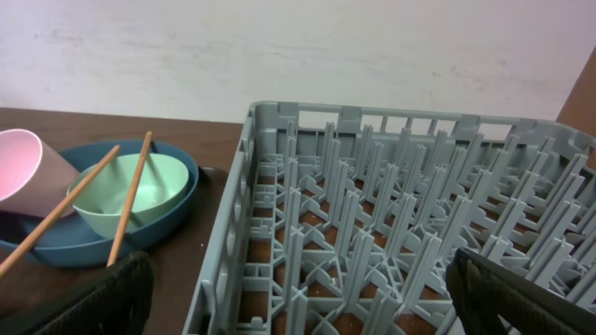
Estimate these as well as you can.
**Is the dark blue bowl at (71,247) close enough for the gripper's fingertips, given they can travel 10 cm at most? Format: JSON**
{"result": false}

**Does the wooden chopstick at (30,241) have to be pushed rightward to align with the gripper, assuming the gripper remains in place? Format: JSON**
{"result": true}

**What direction should the gripper shift laterally to get farther from the mint green bowl at (98,205)? Format: JSON**
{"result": "right"}

